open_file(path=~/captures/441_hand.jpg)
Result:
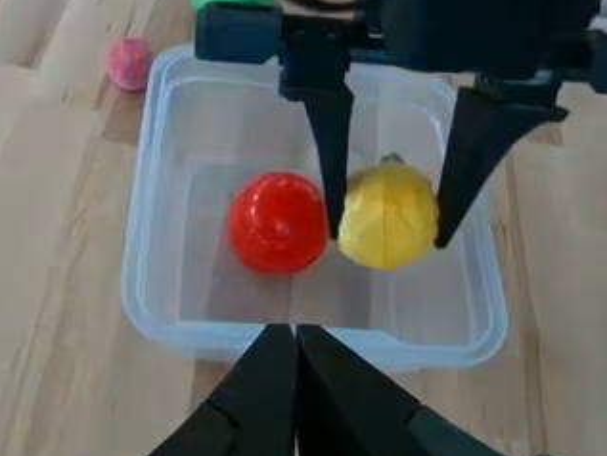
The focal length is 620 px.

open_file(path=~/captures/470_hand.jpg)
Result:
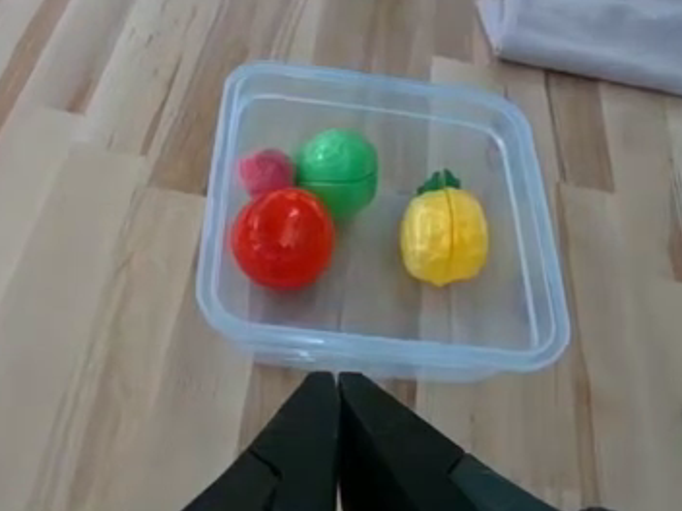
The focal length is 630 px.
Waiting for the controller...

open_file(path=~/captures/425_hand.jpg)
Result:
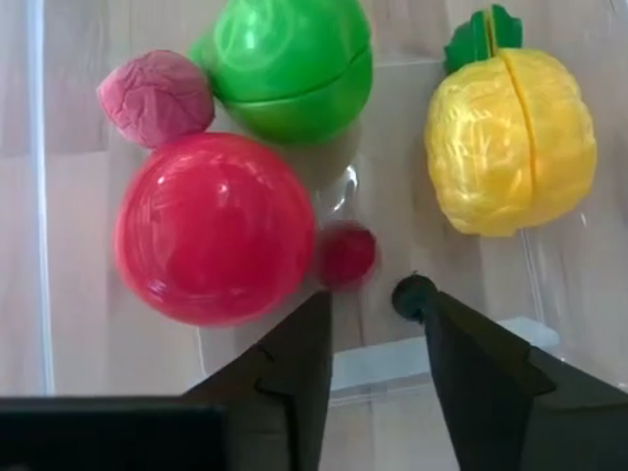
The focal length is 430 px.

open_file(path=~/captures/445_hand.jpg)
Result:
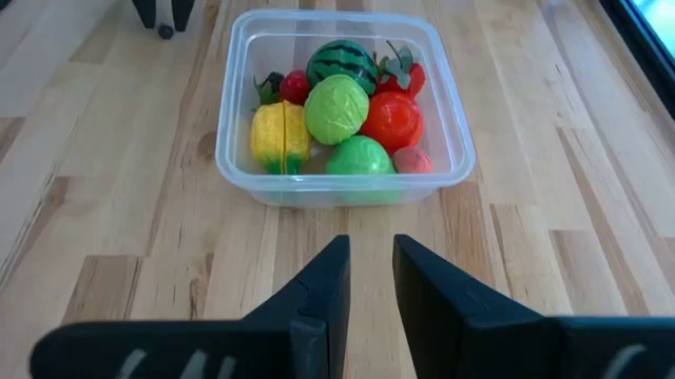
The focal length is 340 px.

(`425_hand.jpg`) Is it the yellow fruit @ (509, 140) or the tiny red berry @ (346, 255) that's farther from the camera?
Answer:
the tiny red berry
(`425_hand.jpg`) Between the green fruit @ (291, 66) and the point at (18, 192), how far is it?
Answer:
around 11.6 centimetres
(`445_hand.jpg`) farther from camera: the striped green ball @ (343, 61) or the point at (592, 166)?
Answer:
the point at (592, 166)
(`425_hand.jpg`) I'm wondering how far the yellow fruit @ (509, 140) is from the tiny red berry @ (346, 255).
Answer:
around 6.2 centimetres
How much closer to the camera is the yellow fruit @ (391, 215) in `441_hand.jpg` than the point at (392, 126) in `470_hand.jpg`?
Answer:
16.3 centimetres
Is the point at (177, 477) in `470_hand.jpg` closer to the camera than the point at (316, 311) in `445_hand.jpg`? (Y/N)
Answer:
N
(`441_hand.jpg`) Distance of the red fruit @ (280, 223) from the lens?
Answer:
around 33.3 centimetres
